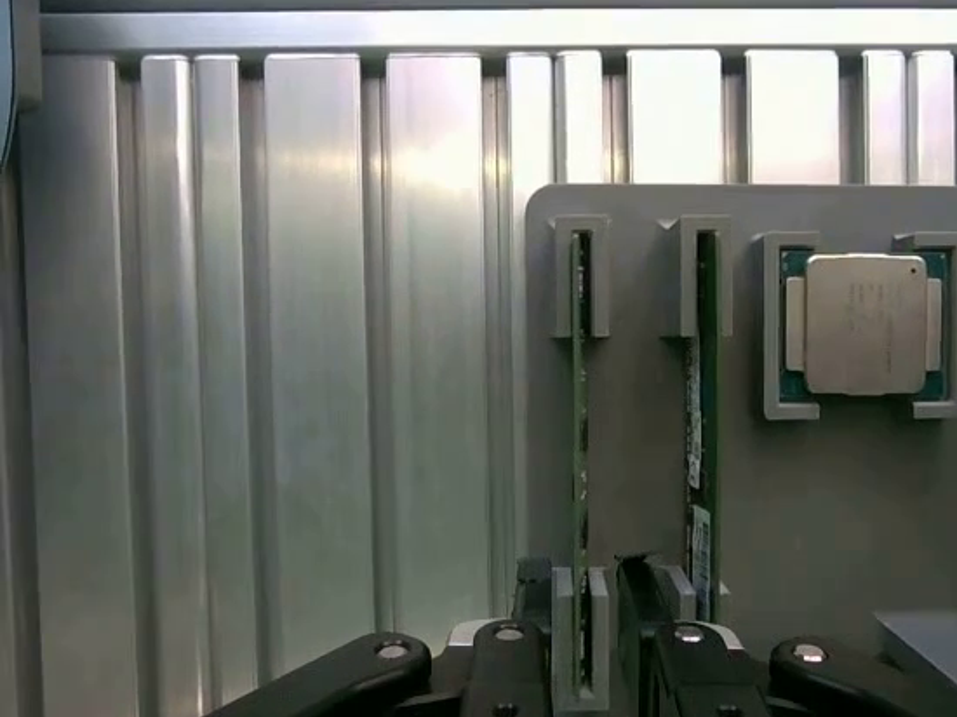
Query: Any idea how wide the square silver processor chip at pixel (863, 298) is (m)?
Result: 0.037 m
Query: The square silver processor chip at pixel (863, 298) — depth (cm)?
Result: Roughly 20.8 cm from the viewpoint.
